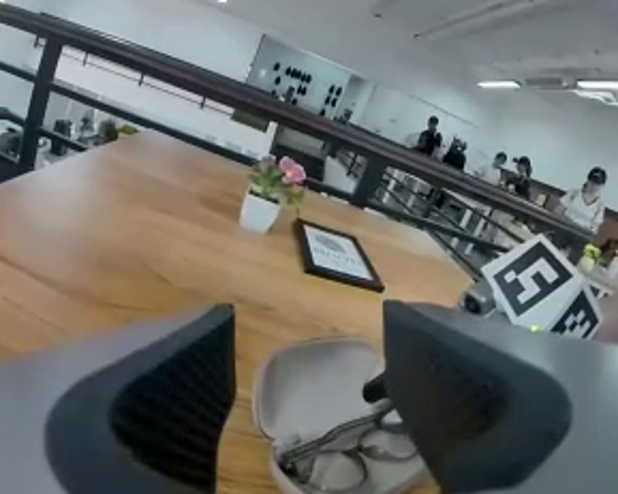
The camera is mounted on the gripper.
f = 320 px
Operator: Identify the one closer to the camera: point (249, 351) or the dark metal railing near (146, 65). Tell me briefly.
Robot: Between point (249, 351) and the dark metal railing near (146, 65), the lens is nearest to point (249, 351).
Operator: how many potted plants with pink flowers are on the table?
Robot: there is one potted plant with pink flowers.
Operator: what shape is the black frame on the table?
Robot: rectangular
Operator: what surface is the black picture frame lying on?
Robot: a wooden table
